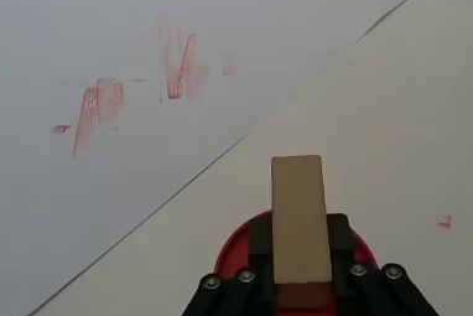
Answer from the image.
Operator: Planning a pinch grasp on the block located at <299, 218>: how wide is it? Tell me briefly.
Robot: 0.7 inches
Operator: How long do you think the block located at <299, 218> is? Tell me briefly.
Robot: Roughly 1.9 inches.
Operator: Need depth of the block located at <299, 218> from the camera. Answer in a sentence.
Robot: It's roughly 6.2 inches from the lens.
